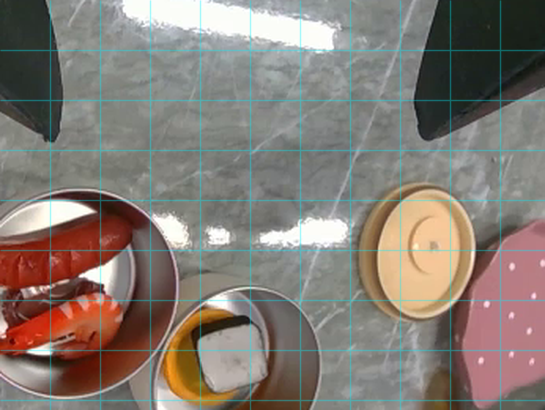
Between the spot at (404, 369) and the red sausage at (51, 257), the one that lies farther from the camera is the spot at (404, 369).
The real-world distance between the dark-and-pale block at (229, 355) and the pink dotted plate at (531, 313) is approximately thirteen inches.
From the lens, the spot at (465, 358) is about twenty-one inches away.
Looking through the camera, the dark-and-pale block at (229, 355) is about fifteen inches away.
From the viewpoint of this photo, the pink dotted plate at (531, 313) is twenty-three inches away.
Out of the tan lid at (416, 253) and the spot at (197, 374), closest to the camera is the spot at (197, 374).
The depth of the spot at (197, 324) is sixteen inches.
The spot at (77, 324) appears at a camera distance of fourteen inches.
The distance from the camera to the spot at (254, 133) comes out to eighteen inches.
